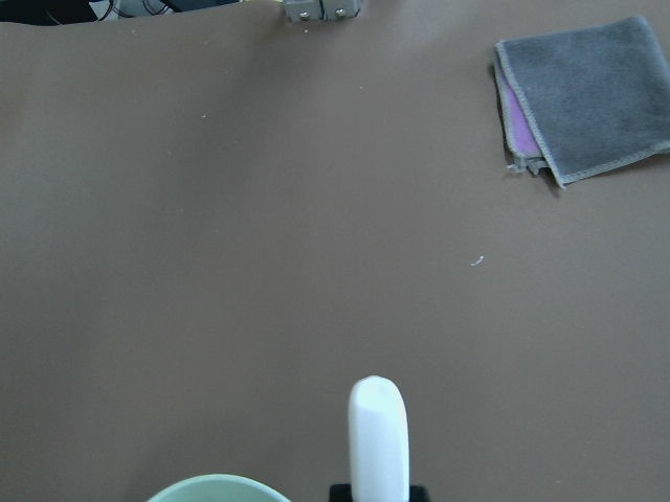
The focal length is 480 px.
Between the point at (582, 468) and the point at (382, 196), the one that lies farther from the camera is the point at (382, 196).
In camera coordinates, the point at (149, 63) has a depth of 46 cm.
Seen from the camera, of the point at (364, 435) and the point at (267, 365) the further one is the point at (267, 365).
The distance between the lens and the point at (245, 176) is 40 cm.
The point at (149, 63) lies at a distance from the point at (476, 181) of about 33 cm.
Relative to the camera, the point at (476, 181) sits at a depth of 37 cm.
